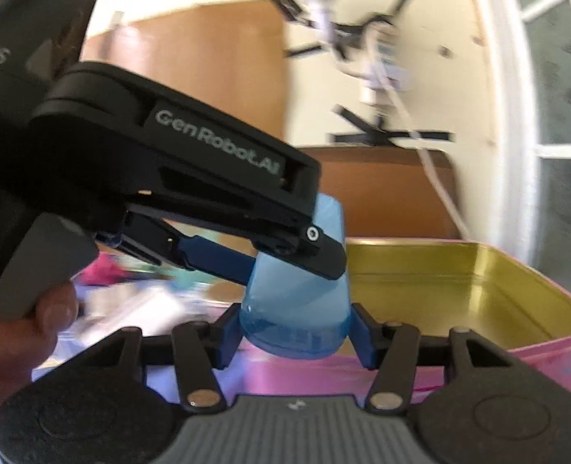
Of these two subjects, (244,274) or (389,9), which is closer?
(244,274)

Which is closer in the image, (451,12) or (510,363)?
(510,363)

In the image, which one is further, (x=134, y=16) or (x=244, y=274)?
(x=134, y=16)

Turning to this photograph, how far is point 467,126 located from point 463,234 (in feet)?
0.66

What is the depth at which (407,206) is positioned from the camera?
484 millimetres

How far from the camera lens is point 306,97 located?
0.49 m

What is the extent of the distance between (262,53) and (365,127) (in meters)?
0.22

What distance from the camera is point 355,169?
488mm

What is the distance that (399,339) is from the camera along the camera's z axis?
0.08 meters

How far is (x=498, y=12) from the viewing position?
373mm

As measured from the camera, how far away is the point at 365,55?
45.2 cm

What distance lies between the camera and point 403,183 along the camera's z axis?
48.1 cm

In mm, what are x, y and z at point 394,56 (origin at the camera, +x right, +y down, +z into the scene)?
(179, -293, 432)

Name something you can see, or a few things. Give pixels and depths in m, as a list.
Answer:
- light-blue case [298, 306]: 0.119 m

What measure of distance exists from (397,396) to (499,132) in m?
0.59

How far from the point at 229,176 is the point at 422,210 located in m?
0.48

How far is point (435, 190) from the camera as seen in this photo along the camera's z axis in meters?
0.48

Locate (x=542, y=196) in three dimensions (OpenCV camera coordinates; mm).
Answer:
(451, -64, 401)
